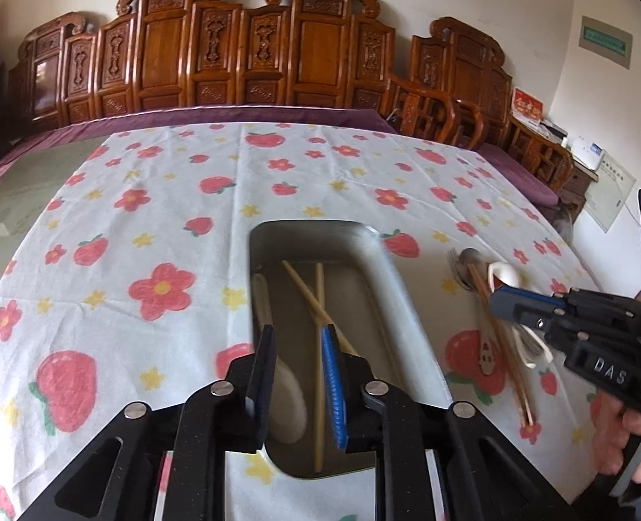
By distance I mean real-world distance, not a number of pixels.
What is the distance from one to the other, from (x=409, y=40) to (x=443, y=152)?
90.9cm

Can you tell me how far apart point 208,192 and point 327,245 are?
198 millimetres

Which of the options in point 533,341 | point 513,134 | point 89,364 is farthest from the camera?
point 513,134

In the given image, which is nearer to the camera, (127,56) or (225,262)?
(225,262)

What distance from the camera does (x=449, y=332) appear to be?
0.264m

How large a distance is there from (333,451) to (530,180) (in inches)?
52.81

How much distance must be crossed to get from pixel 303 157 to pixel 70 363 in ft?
1.513

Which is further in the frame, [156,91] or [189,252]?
[156,91]

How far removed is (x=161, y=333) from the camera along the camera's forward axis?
213mm

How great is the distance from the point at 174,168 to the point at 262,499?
1.507 ft

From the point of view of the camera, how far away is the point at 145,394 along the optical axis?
173mm

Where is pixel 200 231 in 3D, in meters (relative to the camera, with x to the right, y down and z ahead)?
(-0.138, -0.034, 0.311)

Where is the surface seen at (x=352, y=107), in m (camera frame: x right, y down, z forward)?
(0.158, -0.702, 1.184)

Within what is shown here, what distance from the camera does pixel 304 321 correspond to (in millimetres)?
247

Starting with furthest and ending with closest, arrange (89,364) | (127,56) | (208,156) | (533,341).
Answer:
(127,56), (208,156), (533,341), (89,364)

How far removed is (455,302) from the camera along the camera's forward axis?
294mm

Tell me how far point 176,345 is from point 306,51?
1.270 meters

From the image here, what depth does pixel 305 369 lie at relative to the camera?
0.215 meters

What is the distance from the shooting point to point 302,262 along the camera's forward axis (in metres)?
0.292

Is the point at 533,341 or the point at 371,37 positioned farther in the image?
the point at 371,37

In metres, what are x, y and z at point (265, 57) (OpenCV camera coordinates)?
(-0.219, -0.876, 0.991)

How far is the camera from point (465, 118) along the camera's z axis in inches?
33.87

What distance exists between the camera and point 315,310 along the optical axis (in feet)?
0.845
